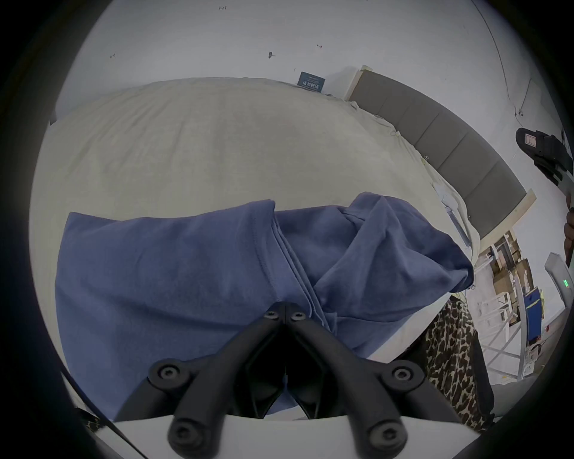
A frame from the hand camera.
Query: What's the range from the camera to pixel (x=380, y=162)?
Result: 35.7 cm
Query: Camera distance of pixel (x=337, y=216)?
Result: 15.5 cm
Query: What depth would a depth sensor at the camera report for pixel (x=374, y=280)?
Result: 12.7 cm
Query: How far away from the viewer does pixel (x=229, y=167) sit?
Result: 19.4 cm
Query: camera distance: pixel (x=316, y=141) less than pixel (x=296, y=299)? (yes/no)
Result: no
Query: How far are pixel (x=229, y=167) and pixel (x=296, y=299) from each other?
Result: 17.0 cm
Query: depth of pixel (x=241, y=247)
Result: 12.1 cm
